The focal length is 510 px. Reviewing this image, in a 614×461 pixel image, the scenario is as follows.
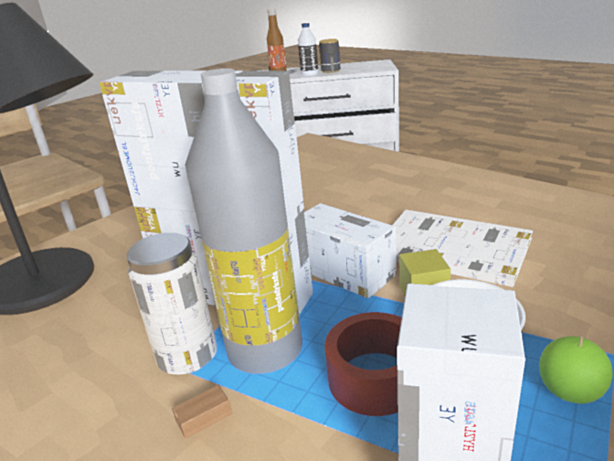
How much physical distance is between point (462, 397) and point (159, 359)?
35.6cm

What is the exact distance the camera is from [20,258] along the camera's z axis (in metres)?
0.809

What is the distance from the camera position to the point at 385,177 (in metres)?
0.999

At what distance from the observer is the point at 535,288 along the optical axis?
2.119ft

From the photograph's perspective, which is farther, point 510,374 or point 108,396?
point 108,396

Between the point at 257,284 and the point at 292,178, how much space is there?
0.139 meters

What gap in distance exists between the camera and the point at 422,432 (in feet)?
1.130

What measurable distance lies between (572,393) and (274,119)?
0.385m

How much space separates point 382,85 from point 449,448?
5.433 feet

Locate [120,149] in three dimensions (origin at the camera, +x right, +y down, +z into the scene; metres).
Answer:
(-0.218, -0.095, 0.611)

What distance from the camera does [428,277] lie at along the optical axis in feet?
2.023

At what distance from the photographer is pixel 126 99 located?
573 mm

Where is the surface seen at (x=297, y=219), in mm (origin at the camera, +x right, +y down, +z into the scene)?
(-11, -13, 608)

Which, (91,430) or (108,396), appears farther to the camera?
(108,396)

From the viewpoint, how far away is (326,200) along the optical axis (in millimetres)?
932

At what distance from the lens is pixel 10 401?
22.26 inches

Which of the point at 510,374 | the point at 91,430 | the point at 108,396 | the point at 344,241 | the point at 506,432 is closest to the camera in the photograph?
the point at 510,374
